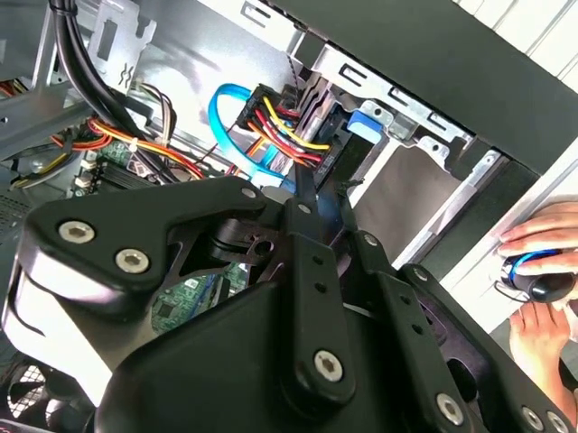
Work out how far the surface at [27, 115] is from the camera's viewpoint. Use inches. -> 8.4 inches
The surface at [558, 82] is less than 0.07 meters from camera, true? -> No
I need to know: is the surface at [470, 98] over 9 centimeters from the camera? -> Yes
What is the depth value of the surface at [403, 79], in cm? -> 14.9 centimeters
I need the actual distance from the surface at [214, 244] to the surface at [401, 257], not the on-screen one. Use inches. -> 5.1 inches
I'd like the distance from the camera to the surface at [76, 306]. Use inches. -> 2.6 inches
